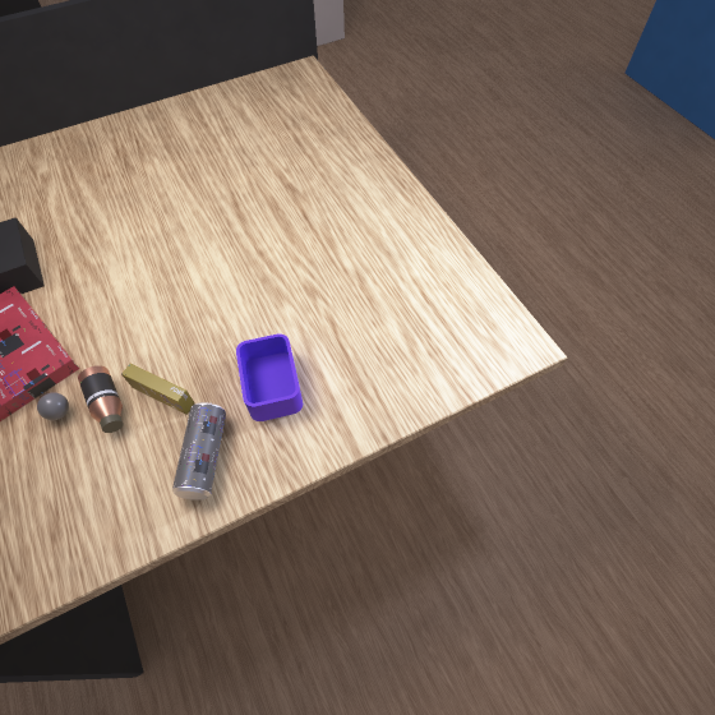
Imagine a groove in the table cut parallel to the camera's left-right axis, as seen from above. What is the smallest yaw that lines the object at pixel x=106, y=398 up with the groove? ~60 degrees
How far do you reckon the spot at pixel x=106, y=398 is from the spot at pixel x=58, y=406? ~0.077 m
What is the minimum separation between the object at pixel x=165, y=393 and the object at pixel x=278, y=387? ~0.082 m
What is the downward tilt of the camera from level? ~59 degrees
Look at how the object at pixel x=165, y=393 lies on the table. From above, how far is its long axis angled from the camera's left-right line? ~26 degrees
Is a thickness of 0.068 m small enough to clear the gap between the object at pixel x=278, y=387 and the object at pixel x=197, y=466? no
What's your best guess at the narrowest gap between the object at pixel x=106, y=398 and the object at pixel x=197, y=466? ~0.102 m
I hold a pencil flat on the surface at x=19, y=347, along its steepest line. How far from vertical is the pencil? ~90 degrees
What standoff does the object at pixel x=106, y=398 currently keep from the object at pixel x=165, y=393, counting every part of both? ~0.019 m
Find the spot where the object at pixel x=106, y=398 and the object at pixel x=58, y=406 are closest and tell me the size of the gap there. ~0.025 m
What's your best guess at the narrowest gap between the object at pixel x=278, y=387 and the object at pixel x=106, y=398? ~0.187 m
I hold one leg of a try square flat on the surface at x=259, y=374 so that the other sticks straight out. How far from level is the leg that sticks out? ~90 degrees
